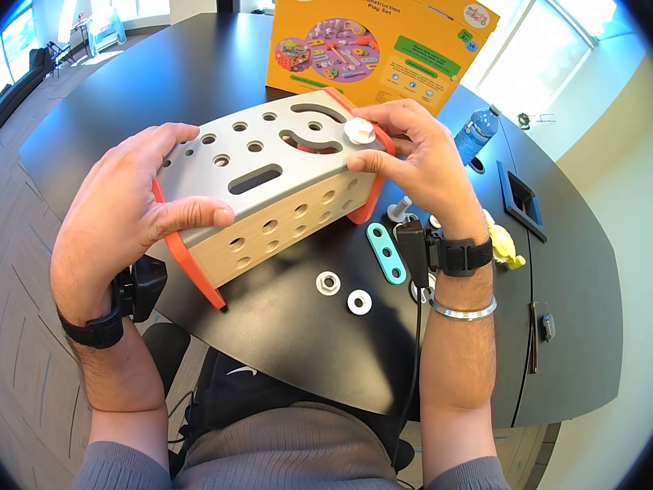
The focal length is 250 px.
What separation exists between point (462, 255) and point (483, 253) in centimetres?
2.3

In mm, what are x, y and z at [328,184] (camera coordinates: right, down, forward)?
(3, -60, 244)

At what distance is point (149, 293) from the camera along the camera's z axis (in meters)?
0.17

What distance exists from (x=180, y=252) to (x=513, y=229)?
2.223ft

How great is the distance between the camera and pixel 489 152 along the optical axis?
63.3 cm

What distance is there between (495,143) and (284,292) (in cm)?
83.8

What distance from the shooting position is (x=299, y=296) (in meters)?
0.33

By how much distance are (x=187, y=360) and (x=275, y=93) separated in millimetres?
1001

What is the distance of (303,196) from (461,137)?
1.459 feet

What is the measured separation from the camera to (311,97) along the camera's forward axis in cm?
26.7

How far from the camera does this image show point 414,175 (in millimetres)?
208

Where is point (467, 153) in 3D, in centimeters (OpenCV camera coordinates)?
(32.2, -20.7, 48.0)

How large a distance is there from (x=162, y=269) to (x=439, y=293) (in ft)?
0.89

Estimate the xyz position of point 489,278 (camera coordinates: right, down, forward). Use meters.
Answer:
(0.161, 0.033, 0.210)

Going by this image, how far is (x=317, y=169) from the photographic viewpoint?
0.22 metres

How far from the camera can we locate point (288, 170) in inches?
8.39

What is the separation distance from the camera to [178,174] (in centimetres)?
18.9

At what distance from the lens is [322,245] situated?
0.42 m
